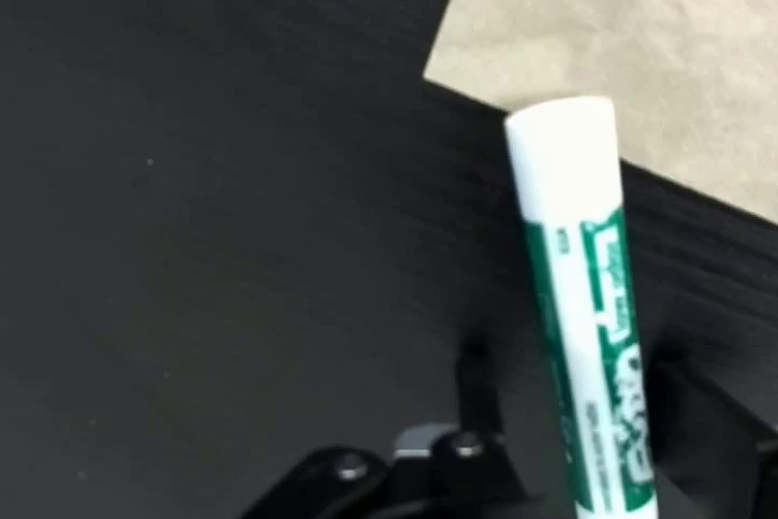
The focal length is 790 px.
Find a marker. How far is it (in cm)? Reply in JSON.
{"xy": [562, 132], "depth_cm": 13.0}
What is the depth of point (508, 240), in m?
0.158
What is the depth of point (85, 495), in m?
0.203
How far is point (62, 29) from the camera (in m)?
0.149
